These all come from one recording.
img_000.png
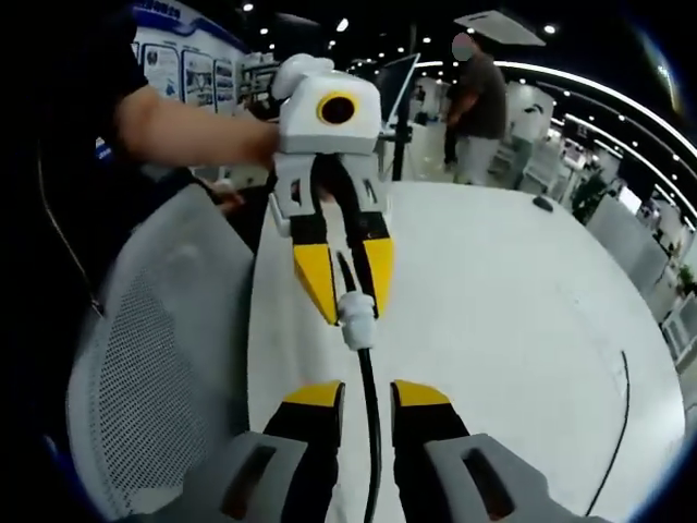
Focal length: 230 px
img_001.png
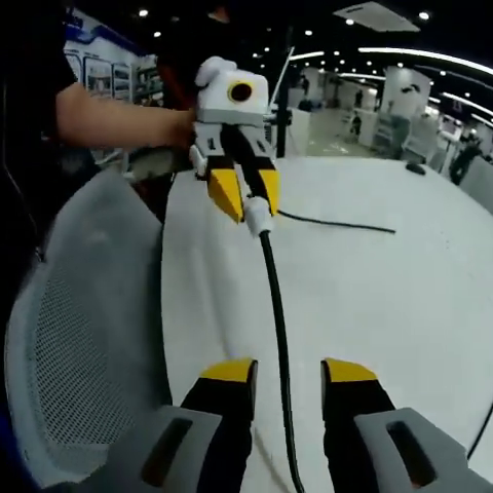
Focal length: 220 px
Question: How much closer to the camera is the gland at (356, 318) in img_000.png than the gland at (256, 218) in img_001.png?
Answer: 38 mm

